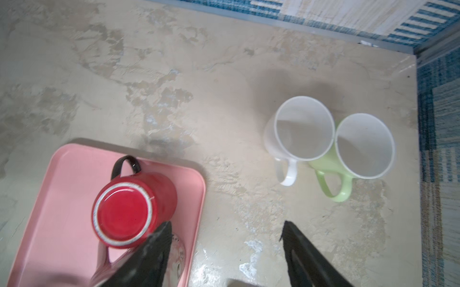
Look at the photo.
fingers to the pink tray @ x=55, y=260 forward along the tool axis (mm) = 93
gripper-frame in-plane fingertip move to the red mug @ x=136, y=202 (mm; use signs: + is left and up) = (111, -67)
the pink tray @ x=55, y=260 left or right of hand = left
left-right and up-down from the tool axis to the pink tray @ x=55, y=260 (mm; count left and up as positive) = (277, -192)
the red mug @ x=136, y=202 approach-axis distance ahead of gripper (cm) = 8.7
